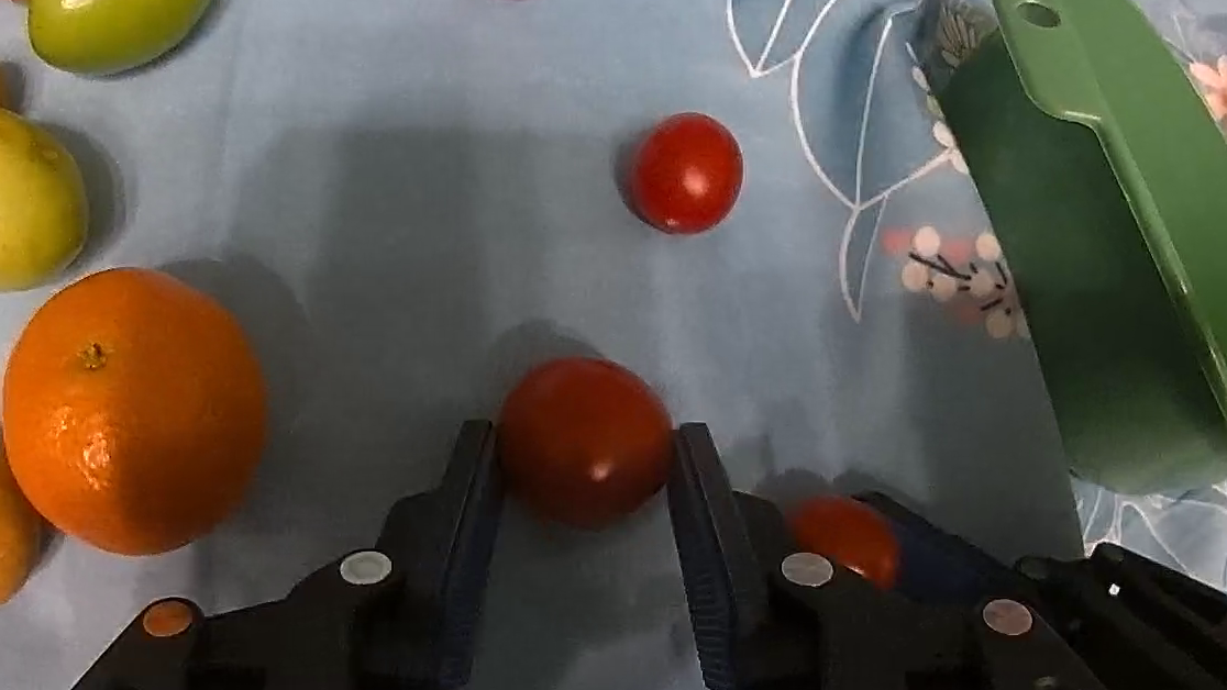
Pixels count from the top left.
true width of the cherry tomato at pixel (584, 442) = 2.9 cm
